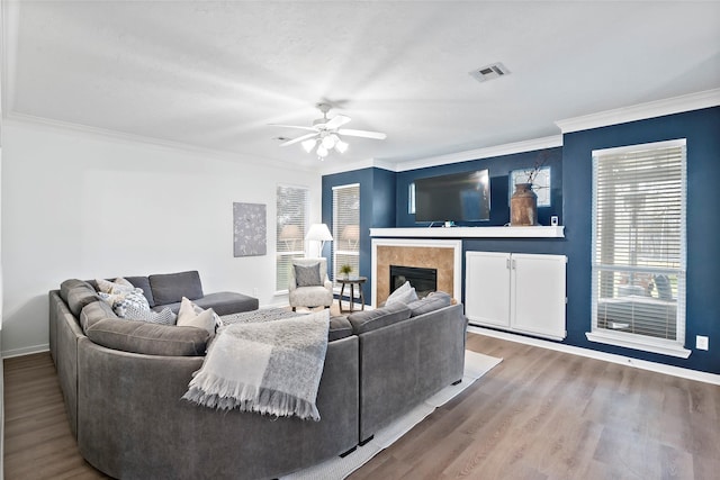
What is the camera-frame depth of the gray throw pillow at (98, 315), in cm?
227.7
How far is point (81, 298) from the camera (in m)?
2.73
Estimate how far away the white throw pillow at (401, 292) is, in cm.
307.4
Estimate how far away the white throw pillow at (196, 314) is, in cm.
224.6
